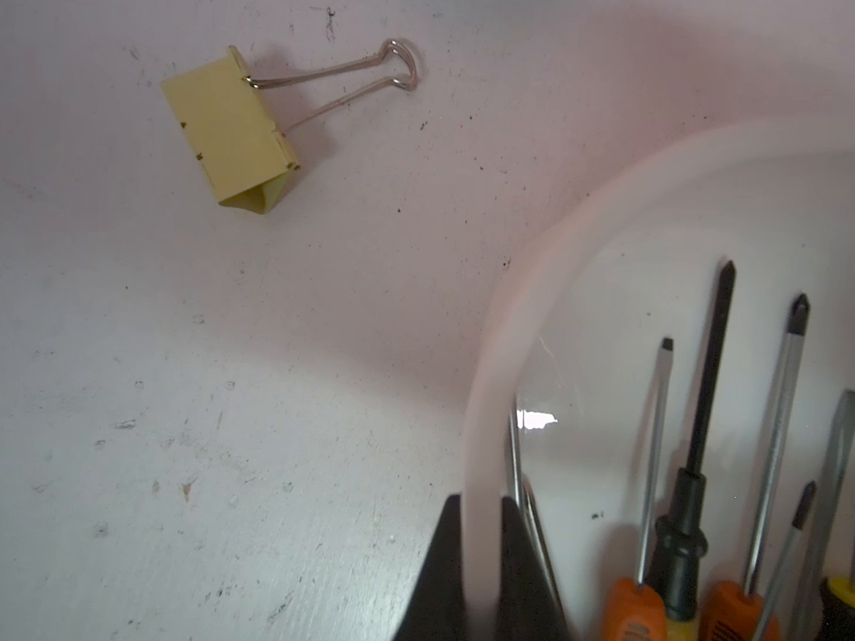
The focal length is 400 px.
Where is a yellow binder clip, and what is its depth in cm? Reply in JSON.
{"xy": [245, 154], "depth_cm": 15.0}
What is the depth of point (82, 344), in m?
0.162
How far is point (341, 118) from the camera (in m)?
0.177
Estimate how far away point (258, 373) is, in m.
0.165
